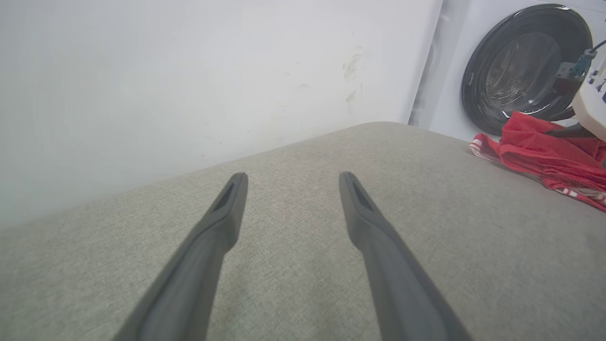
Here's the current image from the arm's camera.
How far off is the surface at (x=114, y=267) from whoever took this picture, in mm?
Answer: 160
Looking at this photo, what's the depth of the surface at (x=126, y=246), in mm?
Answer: 179
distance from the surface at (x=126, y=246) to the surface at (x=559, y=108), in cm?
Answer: 126.0
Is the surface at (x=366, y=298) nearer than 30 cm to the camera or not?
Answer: Yes.
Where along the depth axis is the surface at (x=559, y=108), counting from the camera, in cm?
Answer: 78.9
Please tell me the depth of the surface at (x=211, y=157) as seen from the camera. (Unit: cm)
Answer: 49.0
